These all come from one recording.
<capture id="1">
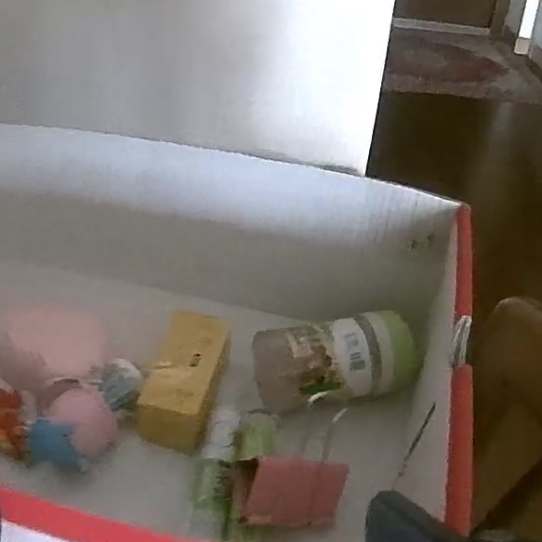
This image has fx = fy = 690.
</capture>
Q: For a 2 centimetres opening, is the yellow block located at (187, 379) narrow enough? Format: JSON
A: {"value": false}
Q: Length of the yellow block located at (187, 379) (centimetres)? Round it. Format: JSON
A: {"value_cm": 8}
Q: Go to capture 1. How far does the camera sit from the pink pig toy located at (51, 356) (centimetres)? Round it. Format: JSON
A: {"value_cm": 37}
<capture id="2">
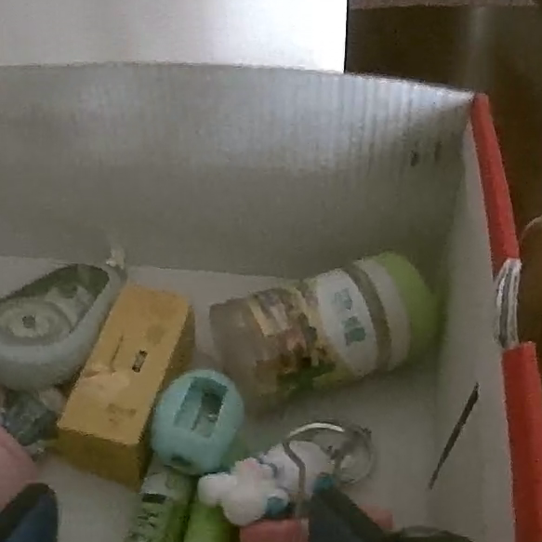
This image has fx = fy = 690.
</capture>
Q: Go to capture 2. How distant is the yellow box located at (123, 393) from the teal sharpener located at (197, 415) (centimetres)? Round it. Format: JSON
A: {"value_cm": 3}
